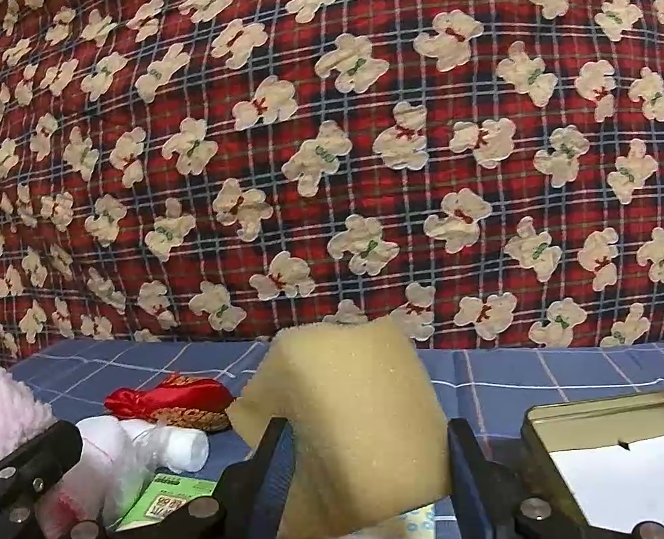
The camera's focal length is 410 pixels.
Could you estimate how far the red satin pouch located at (174,401) is from the camera?
A. 50 cm
B. 91 cm
C. 27 cm
D. 15 cm
Answer: C.
Checking: how far is the spot at pixel (260,518) from my camera right now?
A. 8 cm
B. 15 cm
Answer: A.
How much distance separates the camera from the green packet located at (167,498)?
A. 20 cm
B. 32 cm
Answer: A.
Depth to the pale yellow sponge located at (355,431), please.
A. 34 cm
B. 18 cm
C. 64 cm
D. 10 cm
Answer: D.
How far does the camera sit from the spot at pixel (204,319)?
A. 29 cm
B. 95 cm
C. 52 cm
Answer: C.
Work out which of the spot at pixel (557,115) and the spot at pixel (35,355) is closer to the camera.
A. the spot at pixel (35,355)
B. the spot at pixel (557,115)
Answer: B.
